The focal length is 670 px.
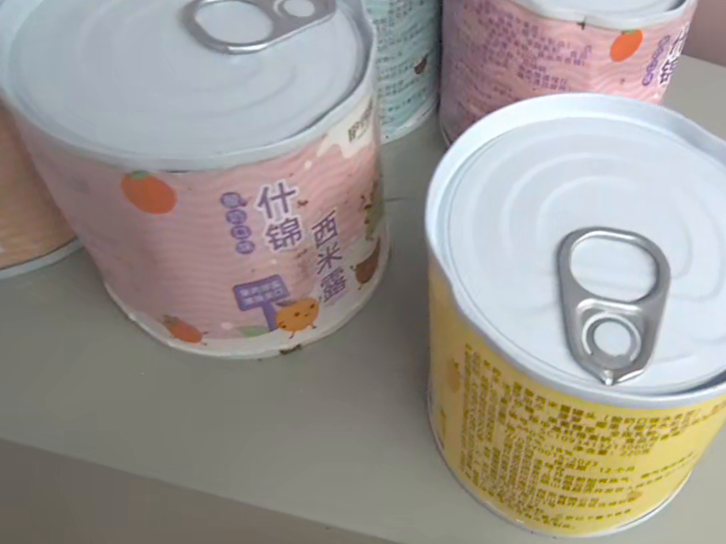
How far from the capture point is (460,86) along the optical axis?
0.677 feet

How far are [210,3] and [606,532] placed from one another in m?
0.143

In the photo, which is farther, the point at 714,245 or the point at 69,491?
the point at 69,491

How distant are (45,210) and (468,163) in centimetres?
11.3

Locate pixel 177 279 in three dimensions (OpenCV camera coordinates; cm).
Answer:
(-3.8, 0.3, 16.6)

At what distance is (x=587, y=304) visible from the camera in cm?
11.5

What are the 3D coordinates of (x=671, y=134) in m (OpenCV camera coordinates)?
(0.069, -0.030, 0.141)

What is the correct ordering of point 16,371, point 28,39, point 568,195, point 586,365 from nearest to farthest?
point 586,365 < point 568,195 < point 28,39 < point 16,371

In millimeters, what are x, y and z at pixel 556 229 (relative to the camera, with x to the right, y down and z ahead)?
(38, -8, 128)

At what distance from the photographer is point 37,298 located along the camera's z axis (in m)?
0.202

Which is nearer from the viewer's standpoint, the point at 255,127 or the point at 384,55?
the point at 255,127

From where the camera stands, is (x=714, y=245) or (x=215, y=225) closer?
(x=714, y=245)

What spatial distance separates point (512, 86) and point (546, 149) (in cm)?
5.4

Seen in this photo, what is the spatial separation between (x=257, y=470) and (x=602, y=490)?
3.23 inches

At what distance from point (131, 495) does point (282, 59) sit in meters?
0.104

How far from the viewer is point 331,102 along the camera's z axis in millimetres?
153

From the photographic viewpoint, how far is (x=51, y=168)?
0.513 feet

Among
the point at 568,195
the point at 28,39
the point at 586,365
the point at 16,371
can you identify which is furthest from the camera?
the point at 16,371

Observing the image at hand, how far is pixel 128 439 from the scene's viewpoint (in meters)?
0.175

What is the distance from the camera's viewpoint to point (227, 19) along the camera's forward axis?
0.551 feet

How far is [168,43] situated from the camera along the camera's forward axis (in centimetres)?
16.3

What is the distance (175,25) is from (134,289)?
0.183ft

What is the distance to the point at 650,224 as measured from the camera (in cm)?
12.7
